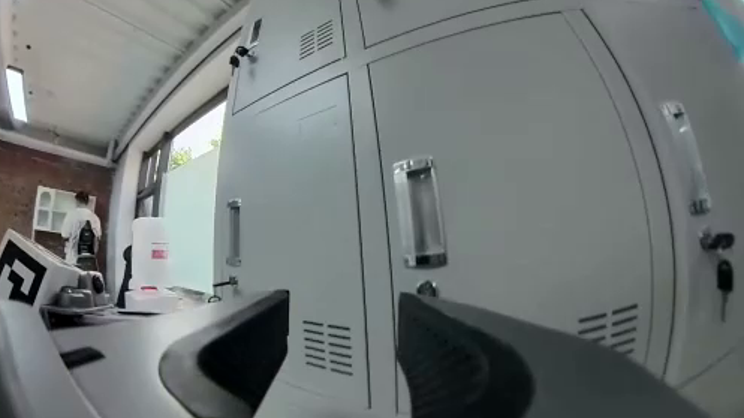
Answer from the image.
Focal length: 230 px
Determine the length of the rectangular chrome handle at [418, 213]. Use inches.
4.3 inches
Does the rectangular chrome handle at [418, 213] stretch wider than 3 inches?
No
